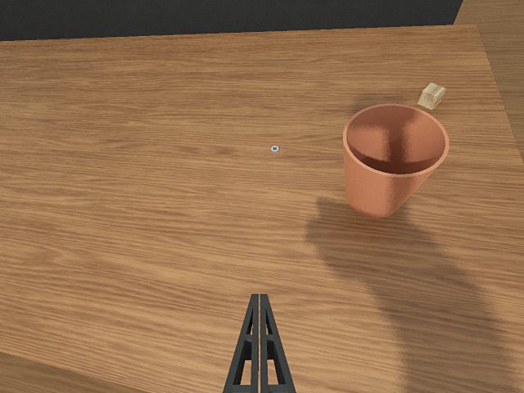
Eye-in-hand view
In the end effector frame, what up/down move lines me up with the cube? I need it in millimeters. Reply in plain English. 70 mm up relative to the gripper axis.
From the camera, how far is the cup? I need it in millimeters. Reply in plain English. It's about 321 mm away.
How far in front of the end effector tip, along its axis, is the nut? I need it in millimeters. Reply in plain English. 287 mm or so.
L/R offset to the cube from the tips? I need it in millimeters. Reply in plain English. From here, 236 mm to the right.
